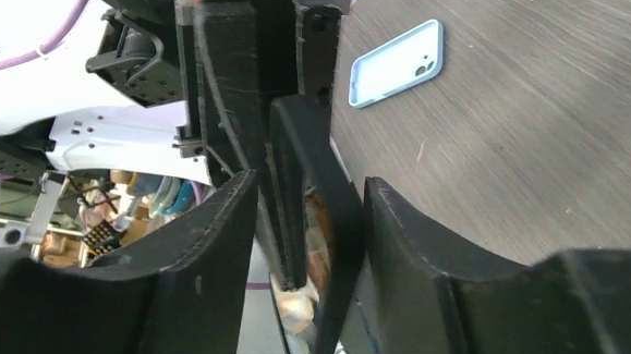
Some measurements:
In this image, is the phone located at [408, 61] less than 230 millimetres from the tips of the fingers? Nope.
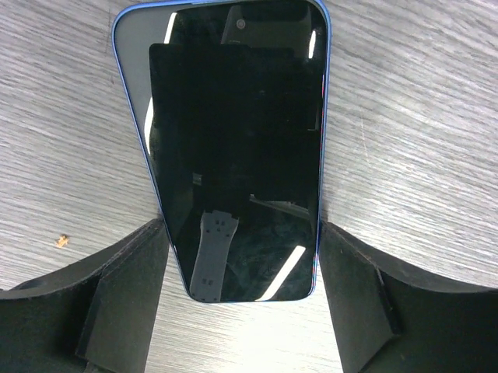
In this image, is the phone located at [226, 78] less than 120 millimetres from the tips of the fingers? Yep.
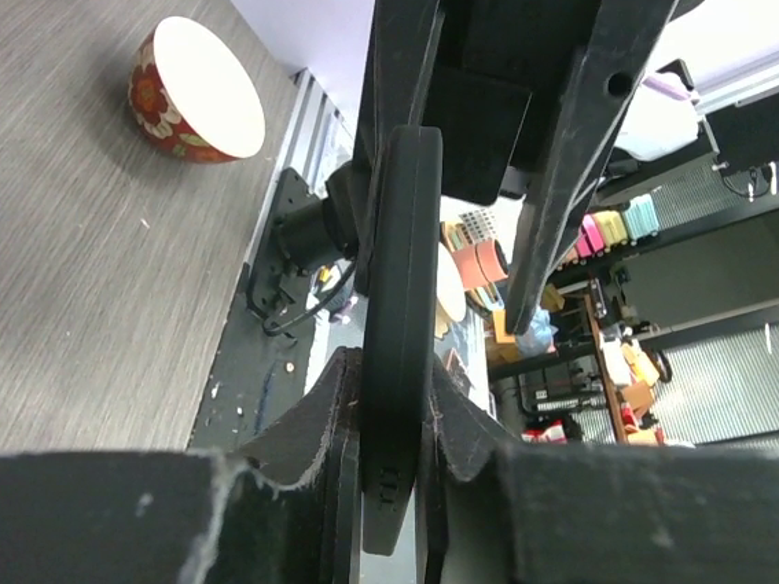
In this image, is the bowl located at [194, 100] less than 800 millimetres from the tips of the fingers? Yep.
